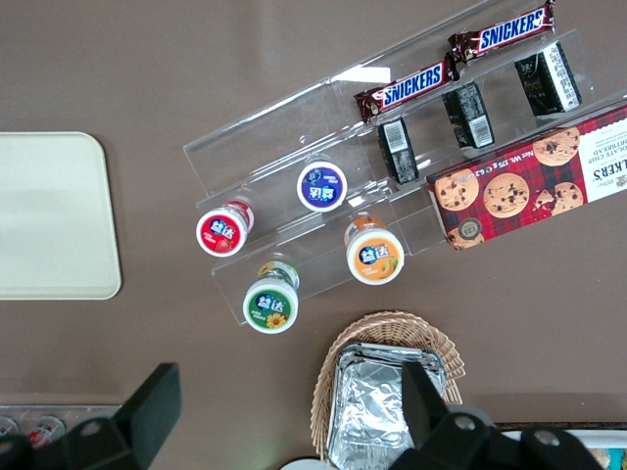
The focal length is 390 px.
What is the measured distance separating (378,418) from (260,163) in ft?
1.33

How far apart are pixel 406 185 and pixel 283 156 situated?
197 millimetres

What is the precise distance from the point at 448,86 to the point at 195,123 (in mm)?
345

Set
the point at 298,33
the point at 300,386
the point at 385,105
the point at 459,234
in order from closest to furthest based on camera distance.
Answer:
the point at 459,234 < the point at 385,105 < the point at 298,33 < the point at 300,386

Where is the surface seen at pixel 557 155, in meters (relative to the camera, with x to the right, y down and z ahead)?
(0.239, -0.077, 0.392)

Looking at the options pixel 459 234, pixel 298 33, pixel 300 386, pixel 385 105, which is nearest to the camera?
pixel 459 234

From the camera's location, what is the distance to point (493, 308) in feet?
2.03

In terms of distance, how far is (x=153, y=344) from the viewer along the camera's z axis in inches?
24.94

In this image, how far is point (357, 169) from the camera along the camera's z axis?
0.57m

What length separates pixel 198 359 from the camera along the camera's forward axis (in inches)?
25.04

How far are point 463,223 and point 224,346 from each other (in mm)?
423

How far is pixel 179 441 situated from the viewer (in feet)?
2.19

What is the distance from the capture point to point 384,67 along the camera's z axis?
1.768 ft

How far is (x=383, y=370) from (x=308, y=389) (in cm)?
15.3

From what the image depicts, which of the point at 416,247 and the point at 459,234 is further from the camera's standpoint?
the point at 416,247

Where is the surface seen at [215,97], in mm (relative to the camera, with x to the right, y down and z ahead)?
(-148, -191, 553)

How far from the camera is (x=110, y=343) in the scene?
0.64 meters

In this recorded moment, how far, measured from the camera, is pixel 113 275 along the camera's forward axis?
608mm

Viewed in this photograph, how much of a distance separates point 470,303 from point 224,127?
46.0cm

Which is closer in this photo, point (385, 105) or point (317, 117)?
point (385, 105)

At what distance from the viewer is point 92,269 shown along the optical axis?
608 millimetres

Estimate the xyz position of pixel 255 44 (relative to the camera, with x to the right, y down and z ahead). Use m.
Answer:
(-0.089, -0.260, 0.541)

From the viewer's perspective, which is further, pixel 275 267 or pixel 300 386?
pixel 300 386
